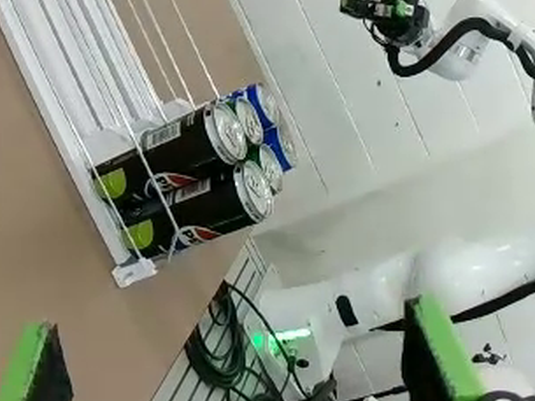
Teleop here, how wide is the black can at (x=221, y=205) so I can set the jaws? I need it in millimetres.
50
